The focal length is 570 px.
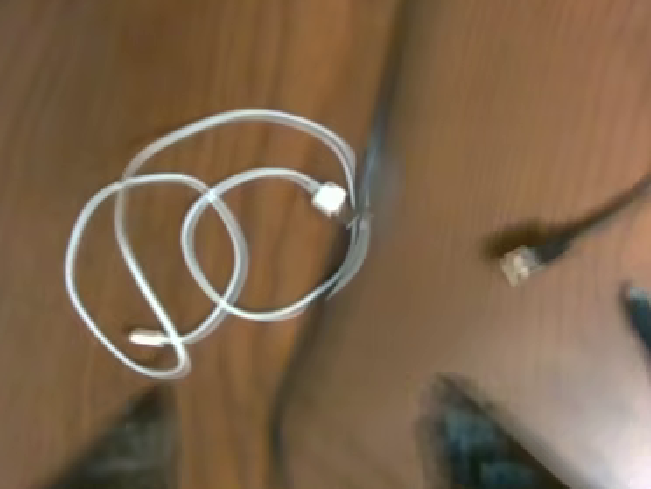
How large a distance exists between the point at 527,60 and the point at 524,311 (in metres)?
0.140

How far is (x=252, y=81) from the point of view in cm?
34.7

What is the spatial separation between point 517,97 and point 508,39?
0.034 m

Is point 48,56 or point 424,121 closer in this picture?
point 424,121

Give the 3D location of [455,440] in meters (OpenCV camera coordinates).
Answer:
(0.018, 0.027, 0.081)

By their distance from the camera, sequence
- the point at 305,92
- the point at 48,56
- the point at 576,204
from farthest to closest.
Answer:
the point at 48,56
the point at 305,92
the point at 576,204

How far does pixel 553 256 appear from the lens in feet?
1.038

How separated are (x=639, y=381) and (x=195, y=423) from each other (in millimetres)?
247

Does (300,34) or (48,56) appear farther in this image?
(48,56)

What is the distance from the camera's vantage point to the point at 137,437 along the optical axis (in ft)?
0.248

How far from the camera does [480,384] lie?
31.8 centimetres

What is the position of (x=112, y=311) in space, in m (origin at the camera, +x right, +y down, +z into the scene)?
(-0.134, 0.042, 0.351)

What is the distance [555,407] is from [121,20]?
1.152 feet

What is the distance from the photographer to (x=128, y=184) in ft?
1.162

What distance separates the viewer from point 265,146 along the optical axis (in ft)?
1.126

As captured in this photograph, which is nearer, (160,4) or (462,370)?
(462,370)

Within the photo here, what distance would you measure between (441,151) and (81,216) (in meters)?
0.229

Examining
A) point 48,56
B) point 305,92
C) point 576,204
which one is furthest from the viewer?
point 48,56

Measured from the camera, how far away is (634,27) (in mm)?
318

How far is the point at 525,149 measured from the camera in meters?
0.322

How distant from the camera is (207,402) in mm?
339

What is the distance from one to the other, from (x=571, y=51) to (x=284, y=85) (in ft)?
0.536

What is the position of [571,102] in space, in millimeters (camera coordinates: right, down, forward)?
(135, -78, 320)
